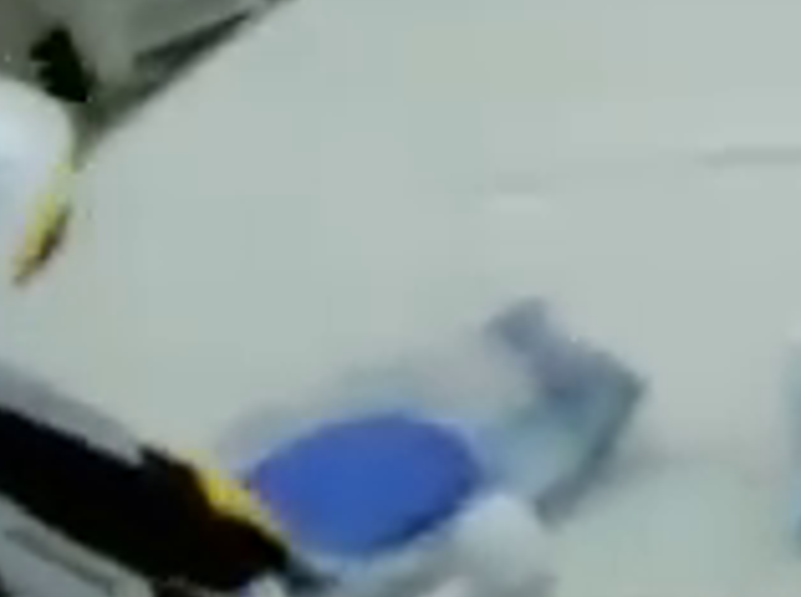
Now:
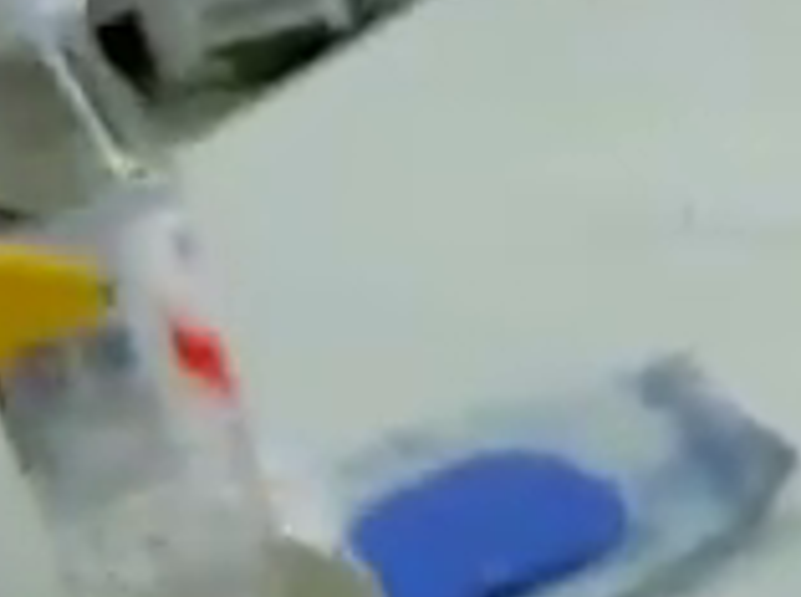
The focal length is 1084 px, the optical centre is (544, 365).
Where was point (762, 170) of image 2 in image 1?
[633, 102]
